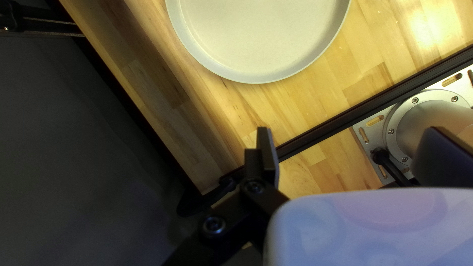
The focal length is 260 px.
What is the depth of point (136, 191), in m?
0.452
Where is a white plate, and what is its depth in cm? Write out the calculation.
Location: (255, 40)
Opposite edges: (181, 41), (331, 41)
Size in the image = 331 - 181 = 150 px
Real size: about 21.2 cm
Distance = focal length * real size / size in the image = 260 * 21.2 / 150 = 36.7 cm
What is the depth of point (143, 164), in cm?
49.9
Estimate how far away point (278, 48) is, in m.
0.384
